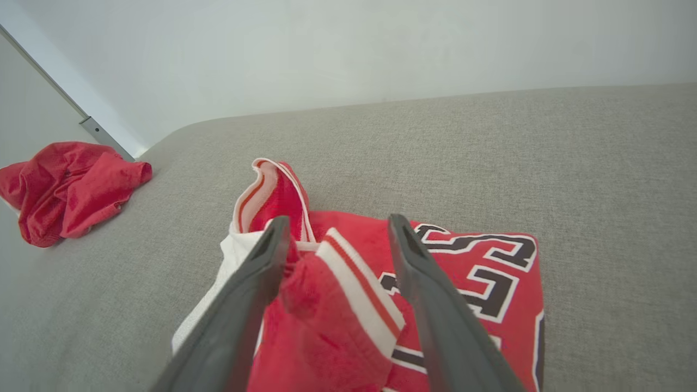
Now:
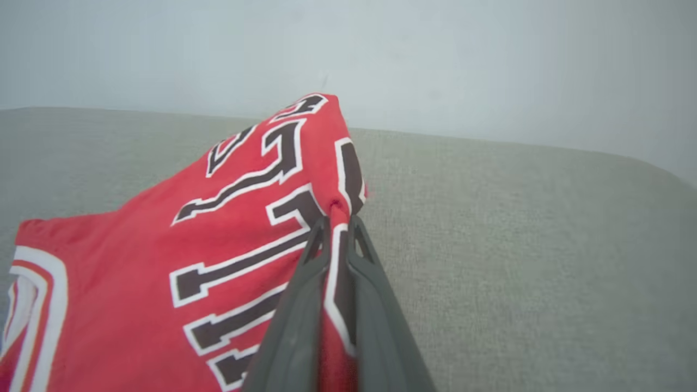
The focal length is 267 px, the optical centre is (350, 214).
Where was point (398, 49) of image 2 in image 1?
[540, 0]
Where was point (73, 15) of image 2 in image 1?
[229, 31]
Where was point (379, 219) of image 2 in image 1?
[559, 170]
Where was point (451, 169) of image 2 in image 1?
[632, 116]
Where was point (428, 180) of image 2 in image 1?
[607, 130]
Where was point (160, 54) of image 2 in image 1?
[299, 53]
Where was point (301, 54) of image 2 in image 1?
[430, 26]
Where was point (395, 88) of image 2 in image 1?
[534, 43]
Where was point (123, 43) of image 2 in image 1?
[269, 48]
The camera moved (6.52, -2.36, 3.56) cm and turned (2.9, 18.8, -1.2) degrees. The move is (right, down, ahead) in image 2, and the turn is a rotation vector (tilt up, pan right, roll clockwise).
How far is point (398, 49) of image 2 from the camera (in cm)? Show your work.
Same point in image 1: (540, 0)
Lens distortion: too large to triangulate
Depth by eye ≈ 39.5 cm
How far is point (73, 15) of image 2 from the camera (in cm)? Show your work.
Same point in image 1: (229, 31)
Lens distortion: too large to triangulate
Depth by eye ≈ 42.1 cm
